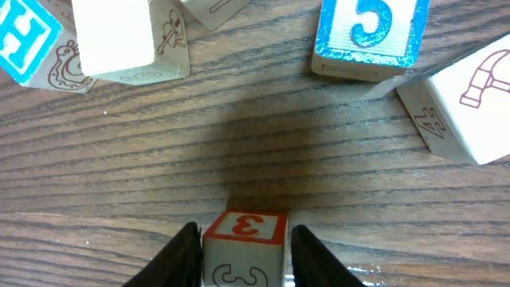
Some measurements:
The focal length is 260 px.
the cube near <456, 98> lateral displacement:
right 2.4 in
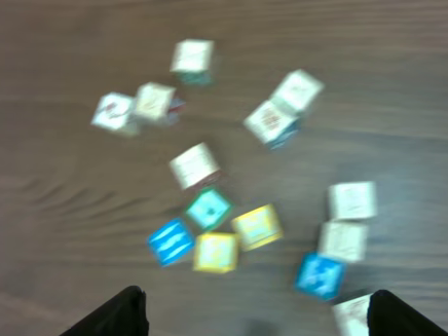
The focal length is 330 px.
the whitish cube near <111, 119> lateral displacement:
left 5.9 in
